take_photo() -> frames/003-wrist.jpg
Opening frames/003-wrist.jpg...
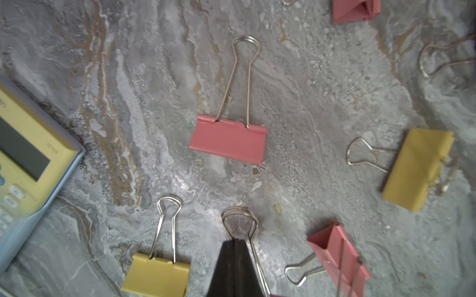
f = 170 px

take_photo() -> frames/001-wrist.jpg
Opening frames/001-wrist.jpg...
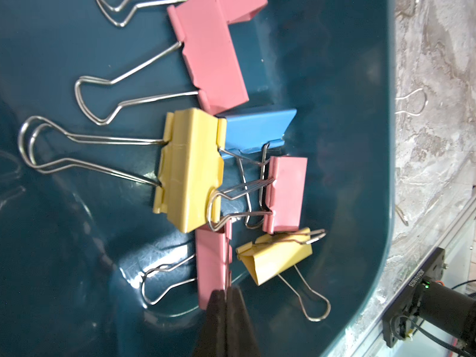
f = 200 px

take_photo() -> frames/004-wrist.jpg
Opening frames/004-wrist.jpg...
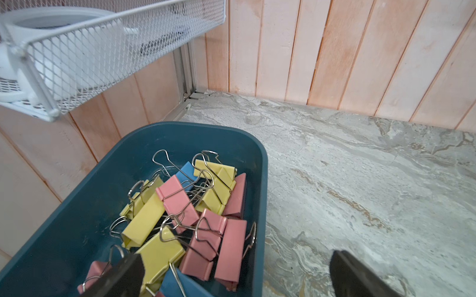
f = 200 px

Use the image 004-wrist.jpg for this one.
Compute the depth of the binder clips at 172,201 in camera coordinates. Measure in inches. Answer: approx. 8 inches
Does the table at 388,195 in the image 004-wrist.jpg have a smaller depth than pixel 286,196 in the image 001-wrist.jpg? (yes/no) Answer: no
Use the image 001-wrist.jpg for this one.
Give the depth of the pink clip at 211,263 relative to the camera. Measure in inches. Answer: approx. 5 inches
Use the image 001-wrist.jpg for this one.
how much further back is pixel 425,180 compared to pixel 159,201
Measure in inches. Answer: approx. 9 inches
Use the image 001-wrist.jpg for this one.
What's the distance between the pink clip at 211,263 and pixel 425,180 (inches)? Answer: approx. 14 inches
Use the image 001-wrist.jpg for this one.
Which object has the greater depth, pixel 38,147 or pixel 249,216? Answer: pixel 249,216
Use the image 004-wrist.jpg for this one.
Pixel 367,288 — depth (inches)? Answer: approx. 3 inches
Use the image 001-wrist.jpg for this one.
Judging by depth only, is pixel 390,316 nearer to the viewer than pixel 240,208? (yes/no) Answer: no
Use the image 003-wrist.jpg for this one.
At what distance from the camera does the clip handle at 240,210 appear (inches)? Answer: approx. 5 inches
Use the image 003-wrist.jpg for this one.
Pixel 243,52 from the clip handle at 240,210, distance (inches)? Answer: approx. 4 inches
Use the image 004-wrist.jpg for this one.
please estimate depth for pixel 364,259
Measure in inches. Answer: approx. 8 inches
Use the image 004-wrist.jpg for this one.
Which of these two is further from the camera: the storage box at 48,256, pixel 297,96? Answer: pixel 297,96
